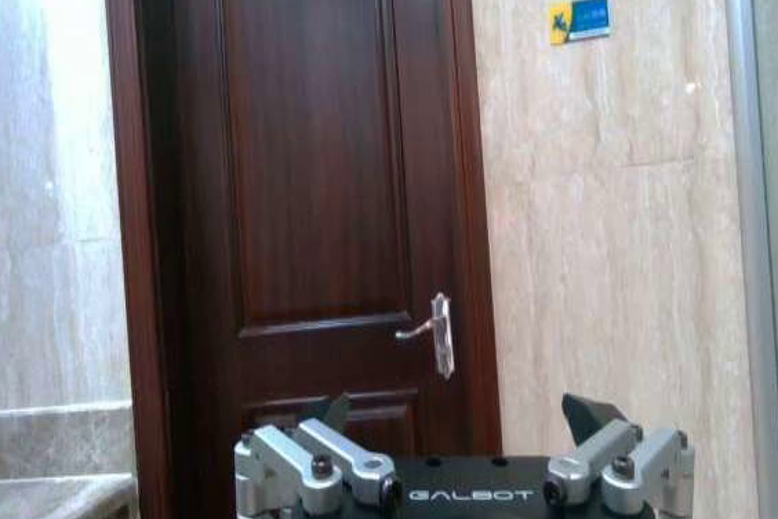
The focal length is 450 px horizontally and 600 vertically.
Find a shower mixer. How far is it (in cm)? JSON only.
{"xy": [333, 510], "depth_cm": 12.3}
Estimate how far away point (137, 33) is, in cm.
100.6
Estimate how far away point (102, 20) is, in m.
1.04
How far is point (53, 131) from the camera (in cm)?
104.3
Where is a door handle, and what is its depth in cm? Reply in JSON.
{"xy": [439, 323], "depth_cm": 101.5}
